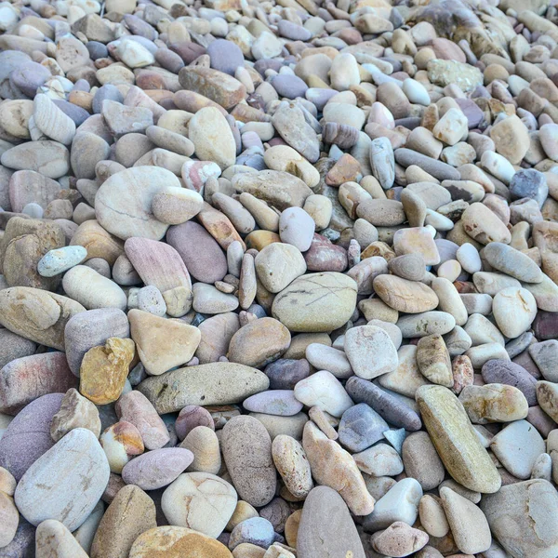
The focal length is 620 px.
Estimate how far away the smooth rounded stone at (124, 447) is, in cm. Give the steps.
Edges: (104, 430), (121, 472)
Physical span ≈ 3.3 cm
Span in pixels = √((121 - 104)² + (472 - 430)²) = 45 px
Depth = focal length · physical span / span in pixels = 620 · 3.3 / 45 = 45.5 cm
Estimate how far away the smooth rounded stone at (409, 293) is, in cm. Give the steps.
Edges: (373, 287), (438, 304)
Physical span ≈ 6.2 cm
Span in pixels = √((438 - 373)² + (304 - 287)²) = 67 px
Depth = focal length · physical span / span in pixels = 620 · 6.2 / 67 = 57.4 cm
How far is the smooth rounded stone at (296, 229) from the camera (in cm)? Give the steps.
Edges: (300, 207), (300, 251)
Physical span ≈ 4.4 cm
Span in pixels = 251 - 207 = 44 px
Depth = focal length · physical span / span in pixels = 620 · 4.4 / 44 = 62.0 cm
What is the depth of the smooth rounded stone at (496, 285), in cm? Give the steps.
Edges: (472, 278), (521, 286)
Physical span ≈ 4.9 cm
Span in pixels = √((521 - 472)² + (286 - 278)²) = 50 px
Depth = focal length · physical span / span in pixels = 620 · 4.9 / 50 = 60.8 cm
